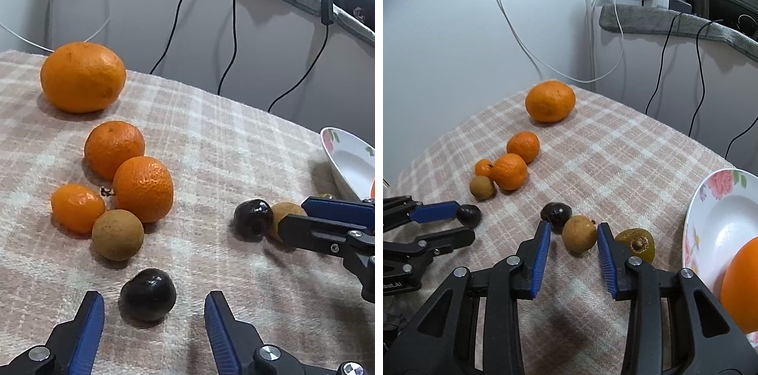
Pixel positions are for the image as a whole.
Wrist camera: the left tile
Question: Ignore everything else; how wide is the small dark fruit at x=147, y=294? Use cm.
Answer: Maybe 2.7 cm.

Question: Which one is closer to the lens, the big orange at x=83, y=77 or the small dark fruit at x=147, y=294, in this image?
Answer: The closer one is the small dark fruit.

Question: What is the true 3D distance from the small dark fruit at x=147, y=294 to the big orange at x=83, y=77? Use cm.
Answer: Straight line: 16.9 cm.

